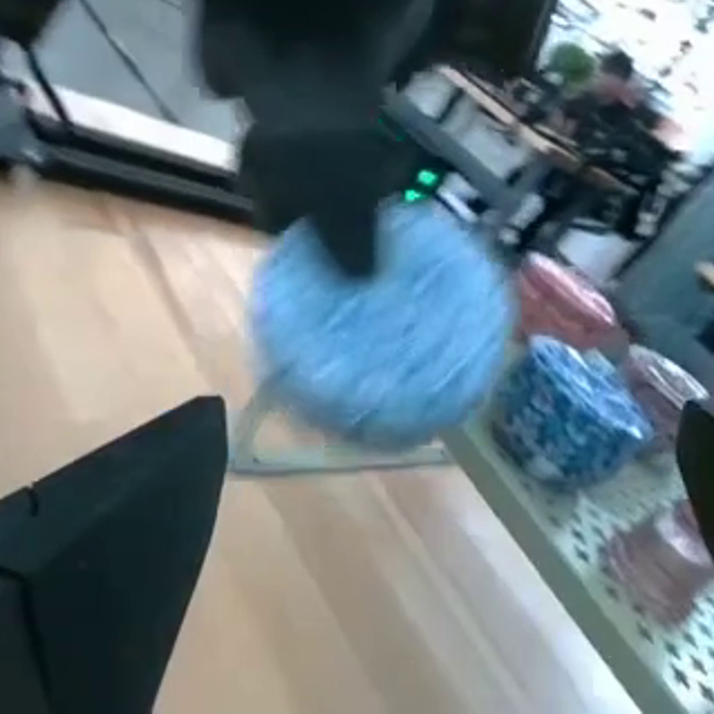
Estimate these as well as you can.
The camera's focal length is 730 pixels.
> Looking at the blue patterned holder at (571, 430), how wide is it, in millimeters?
About 60 millimeters.
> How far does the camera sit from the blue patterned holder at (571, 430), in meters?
About 0.297 meters.
